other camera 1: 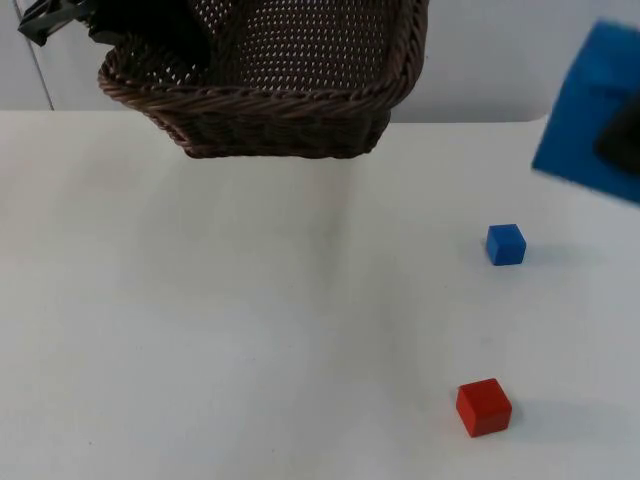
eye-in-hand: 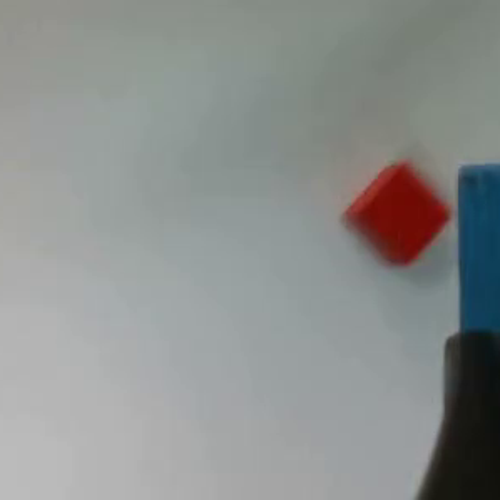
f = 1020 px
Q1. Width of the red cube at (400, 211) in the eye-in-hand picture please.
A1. 1.3 in

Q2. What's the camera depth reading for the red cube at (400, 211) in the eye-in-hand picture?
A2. 15.5 in

